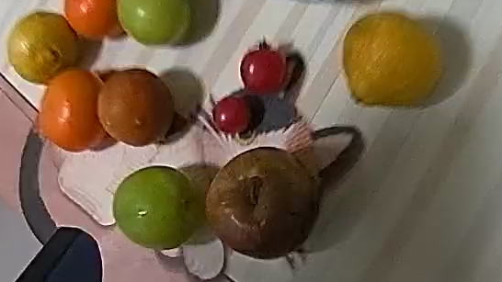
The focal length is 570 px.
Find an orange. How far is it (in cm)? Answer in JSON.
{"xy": [72, 108], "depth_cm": 39.2}
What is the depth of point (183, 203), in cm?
35.0
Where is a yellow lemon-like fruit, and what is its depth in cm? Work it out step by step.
Position in the image: (391, 59)
Edge pixels: (341, 59), (445, 59)
Span in the image = 445 − 341 = 104 px
Real span ≈ 6.2 cm
Depth = focal length × real span / span in the image = 570 × 6.2 / 104 = 34.0 cm
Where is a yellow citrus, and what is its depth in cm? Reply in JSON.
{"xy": [43, 46], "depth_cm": 41.9}
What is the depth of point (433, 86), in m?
0.338
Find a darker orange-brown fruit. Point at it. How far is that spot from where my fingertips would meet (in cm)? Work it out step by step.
Where the fingertips would meet: pixel (338, 228), depth ≈ 12.9 cm
Darker orange-brown fruit: pixel (134, 104), depth ≈ 37.3 cm
Forward = object depth − fingertip depth = 37.3 − 12.9 = 24.4 cm
Right of the fingertips ≈ -13.7 cm
Down from the fingertips ≈ -1.4 cm
Straight-line distance = √(forward² + right² + down²) = √(24.4² + (-13.7)² + (-1.4)²) = 28.0 cm
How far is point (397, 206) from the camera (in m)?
0.341
